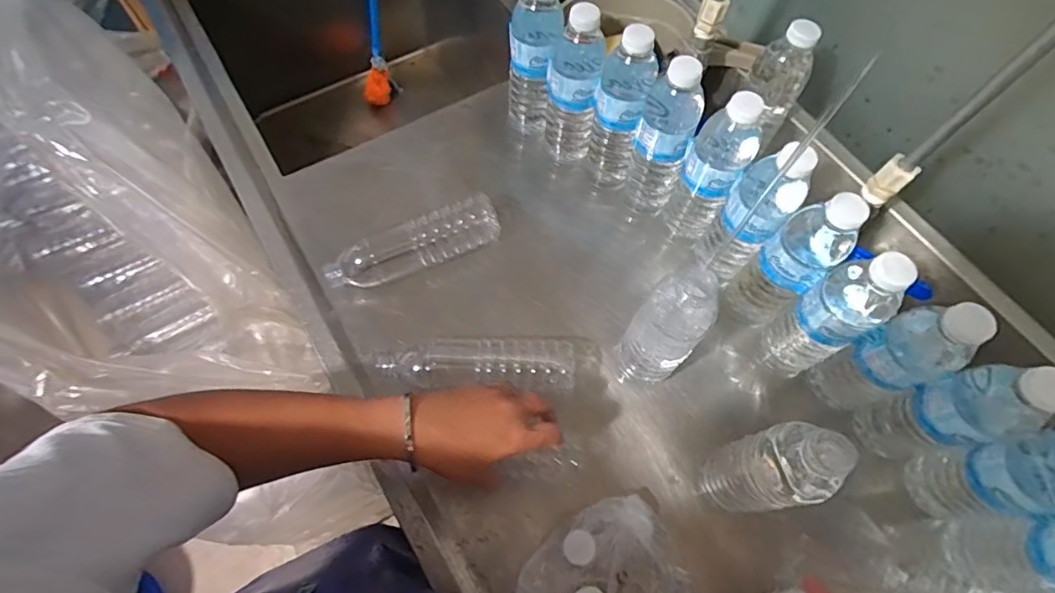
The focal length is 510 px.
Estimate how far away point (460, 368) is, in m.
0.530
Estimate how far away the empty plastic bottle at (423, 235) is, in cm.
61.8
